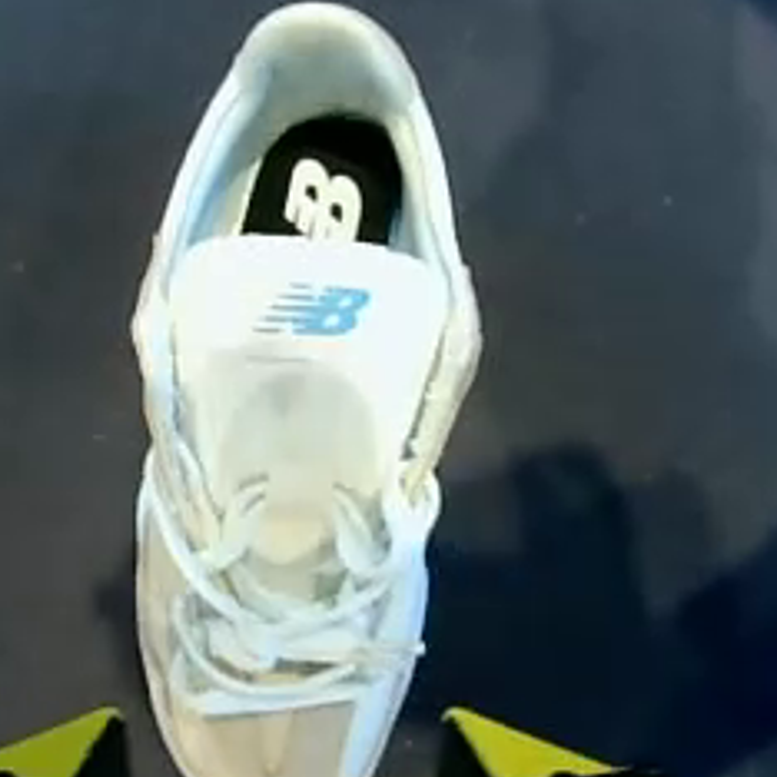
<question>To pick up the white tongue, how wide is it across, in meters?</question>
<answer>0.063</answer>
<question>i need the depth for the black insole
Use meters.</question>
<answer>0.235</answer>
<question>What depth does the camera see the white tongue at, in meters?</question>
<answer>0.180</answer>
